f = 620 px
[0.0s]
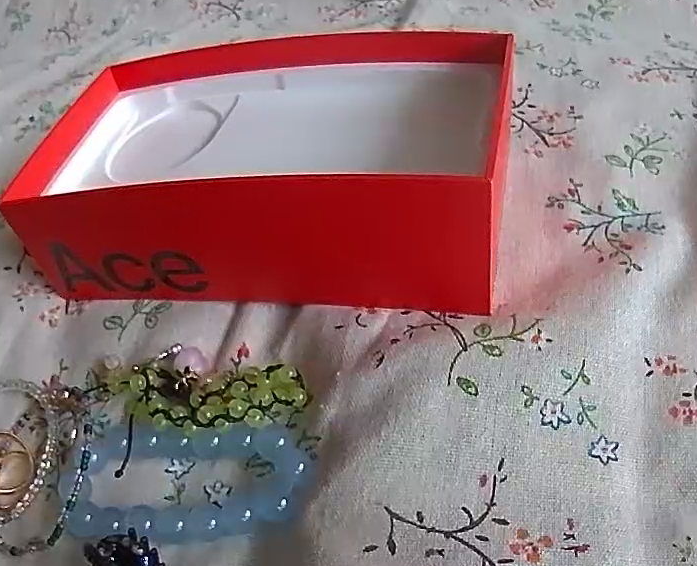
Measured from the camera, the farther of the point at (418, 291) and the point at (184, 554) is the point at (418, 291).
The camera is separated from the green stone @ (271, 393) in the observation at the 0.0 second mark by 193 mm.
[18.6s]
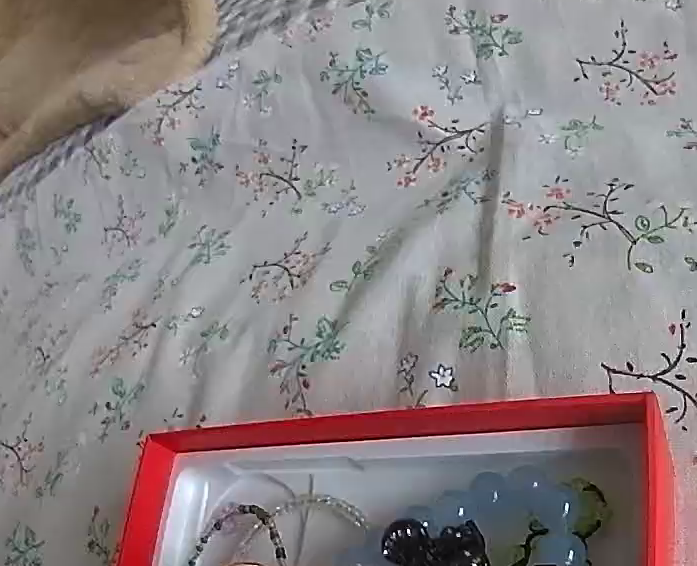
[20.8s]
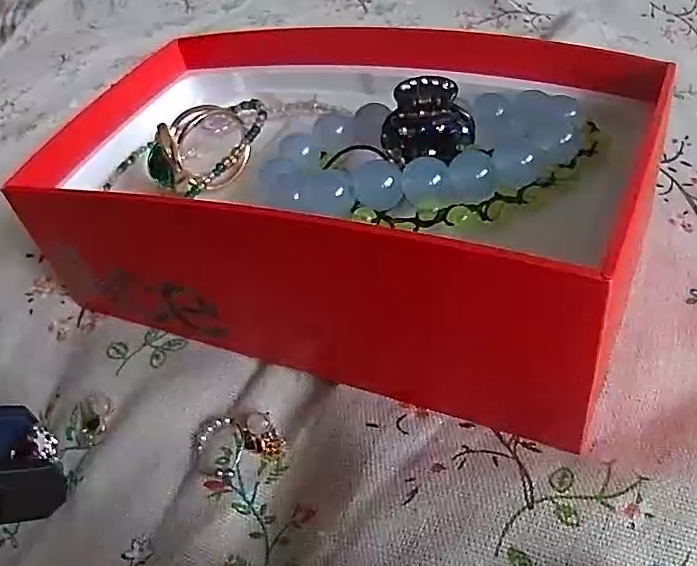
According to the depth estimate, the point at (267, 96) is 213 mm from the camera.
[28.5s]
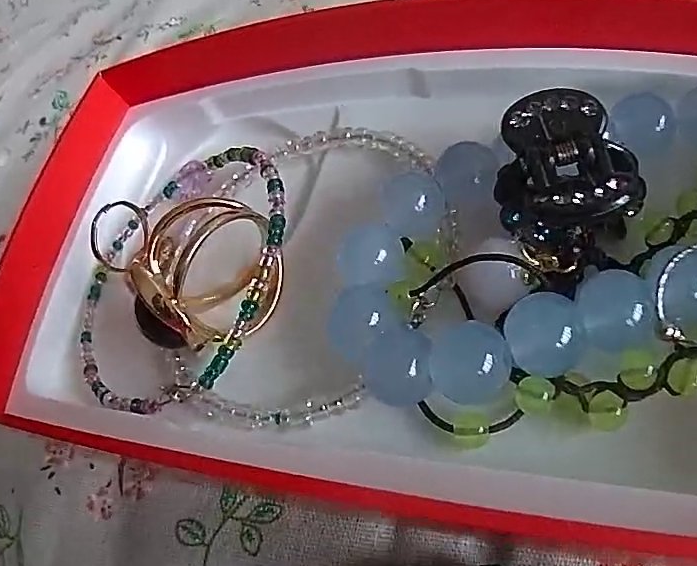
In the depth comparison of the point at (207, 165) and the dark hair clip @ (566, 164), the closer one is the dark hair clip @ (566, 164).
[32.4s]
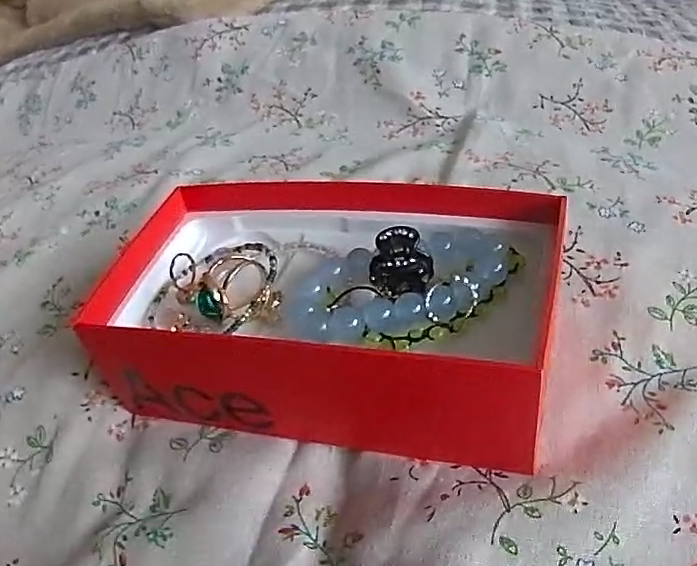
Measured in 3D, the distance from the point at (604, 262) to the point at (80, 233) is 312 mm.
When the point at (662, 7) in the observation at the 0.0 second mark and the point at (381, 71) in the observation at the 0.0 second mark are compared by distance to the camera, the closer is the point at (381, 71) in the observation at the 0.0 second mark.
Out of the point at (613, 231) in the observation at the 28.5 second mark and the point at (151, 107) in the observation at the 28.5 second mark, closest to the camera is the point at (613, 231) in the observation at the 28.5 second mark.
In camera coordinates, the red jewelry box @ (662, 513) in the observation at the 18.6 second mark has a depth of 116 mm.
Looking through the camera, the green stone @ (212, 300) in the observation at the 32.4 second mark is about 230 mm away.
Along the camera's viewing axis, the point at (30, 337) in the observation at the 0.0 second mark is 234 mm out.
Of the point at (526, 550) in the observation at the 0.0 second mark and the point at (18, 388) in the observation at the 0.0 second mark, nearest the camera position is the point at (526, 550) in the observation at the 0.0 second mark.
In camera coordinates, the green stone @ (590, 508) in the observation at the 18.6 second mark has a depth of 131 mm.
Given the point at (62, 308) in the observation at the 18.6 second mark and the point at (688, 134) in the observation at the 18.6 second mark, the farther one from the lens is the point at (62, 308) in the observation at the 18.6 second mark.
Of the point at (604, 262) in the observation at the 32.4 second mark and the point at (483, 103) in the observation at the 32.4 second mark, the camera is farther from the point at (483, 103) in the observation at the 32.4 second mark.
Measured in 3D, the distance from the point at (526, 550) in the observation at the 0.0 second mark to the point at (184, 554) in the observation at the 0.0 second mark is 99 mm.
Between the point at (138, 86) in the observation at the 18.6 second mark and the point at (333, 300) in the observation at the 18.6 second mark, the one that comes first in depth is the point at (333, 300) in the observation at the 18.6 second mark.
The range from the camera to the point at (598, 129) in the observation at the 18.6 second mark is 284 mm.
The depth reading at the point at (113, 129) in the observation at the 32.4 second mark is 547 mm.
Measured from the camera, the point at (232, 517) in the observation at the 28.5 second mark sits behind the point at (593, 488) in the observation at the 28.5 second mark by 66 mm.
